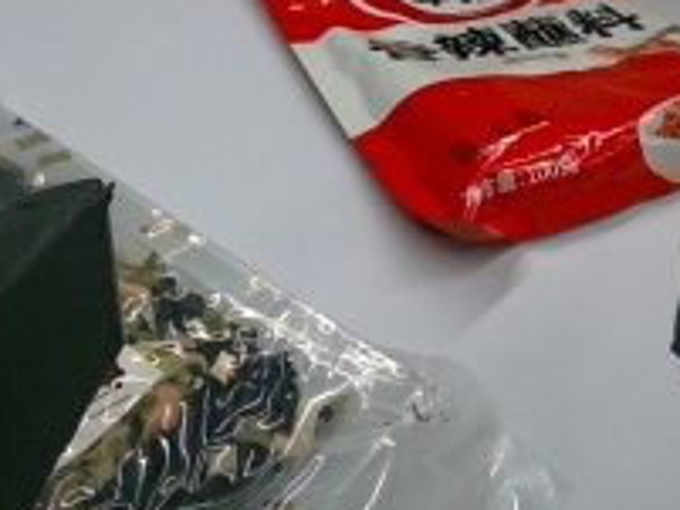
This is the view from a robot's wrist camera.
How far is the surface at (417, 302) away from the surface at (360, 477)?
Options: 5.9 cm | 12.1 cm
5.9 cm
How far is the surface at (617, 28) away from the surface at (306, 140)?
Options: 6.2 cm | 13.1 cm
13.1 cm
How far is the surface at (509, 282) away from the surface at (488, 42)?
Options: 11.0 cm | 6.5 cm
11.0 cm
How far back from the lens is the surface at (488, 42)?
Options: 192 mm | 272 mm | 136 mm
272 mm
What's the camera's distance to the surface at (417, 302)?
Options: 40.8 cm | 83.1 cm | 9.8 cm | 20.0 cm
20.0 cm
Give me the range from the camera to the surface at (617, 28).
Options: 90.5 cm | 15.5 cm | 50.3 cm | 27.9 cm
27.9 cm
